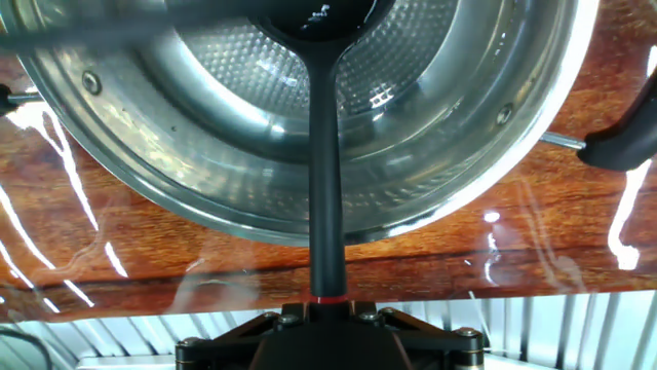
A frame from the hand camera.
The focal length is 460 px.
How far back from the lens is the spot at pixel column 94, row 227?
45.7 cm
The spot at pixel column 157, row 223 is how far from the camera?
44.6 cm
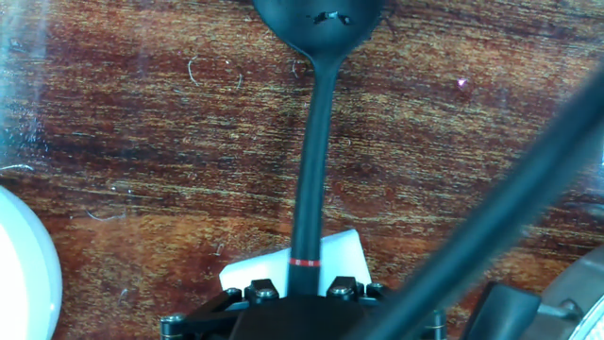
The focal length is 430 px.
How far back from the lens is the spot at pixel column 172, row 25?
32.1 cm
The spot at pixel column 502, row 72 is how far from the camera?
32.0 cm
